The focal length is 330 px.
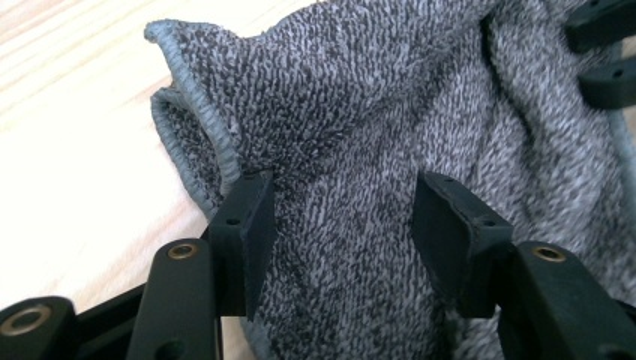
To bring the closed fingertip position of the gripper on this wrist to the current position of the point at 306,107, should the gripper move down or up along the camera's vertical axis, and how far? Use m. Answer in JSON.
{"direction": "up", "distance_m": 0.028}

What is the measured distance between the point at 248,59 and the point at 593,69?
12.1 cm

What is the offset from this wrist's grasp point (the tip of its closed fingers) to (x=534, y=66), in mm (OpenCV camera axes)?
(72, -50, 10)

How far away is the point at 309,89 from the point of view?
0.10m

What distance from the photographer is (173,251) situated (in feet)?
0.22

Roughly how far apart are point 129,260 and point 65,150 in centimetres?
4.6

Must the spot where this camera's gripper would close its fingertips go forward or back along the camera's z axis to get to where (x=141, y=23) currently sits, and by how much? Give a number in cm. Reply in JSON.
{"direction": "forward", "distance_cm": 1.9}

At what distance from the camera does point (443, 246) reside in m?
0.08

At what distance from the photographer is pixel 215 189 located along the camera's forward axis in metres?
0.10

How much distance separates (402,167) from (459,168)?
0.066 ft

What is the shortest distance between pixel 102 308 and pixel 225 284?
0.076 feet

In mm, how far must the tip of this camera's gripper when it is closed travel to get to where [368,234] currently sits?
20

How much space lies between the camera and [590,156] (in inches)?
4.13

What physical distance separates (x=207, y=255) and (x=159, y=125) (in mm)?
58

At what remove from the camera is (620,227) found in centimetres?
10.2

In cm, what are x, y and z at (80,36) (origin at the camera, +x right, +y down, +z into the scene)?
(-9.2, -5.6, 12.6)

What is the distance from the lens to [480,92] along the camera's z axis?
4.74 inches

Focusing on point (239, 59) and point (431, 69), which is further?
point (431, 69)

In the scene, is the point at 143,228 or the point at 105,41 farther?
the point at 105,41

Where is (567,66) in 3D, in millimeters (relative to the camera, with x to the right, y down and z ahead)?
(98, -44, 125)

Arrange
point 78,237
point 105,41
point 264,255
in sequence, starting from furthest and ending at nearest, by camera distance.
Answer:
point 105,41
point 78,237
point 264,255

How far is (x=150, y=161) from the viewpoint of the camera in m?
0.11

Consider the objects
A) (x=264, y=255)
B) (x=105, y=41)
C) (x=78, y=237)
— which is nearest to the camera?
(x=264, y=255)

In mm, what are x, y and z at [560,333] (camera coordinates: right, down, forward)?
(36, 23, 47)

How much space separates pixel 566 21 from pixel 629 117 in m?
0.04

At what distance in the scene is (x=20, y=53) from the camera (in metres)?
0.12

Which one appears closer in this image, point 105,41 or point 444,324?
point 444,324
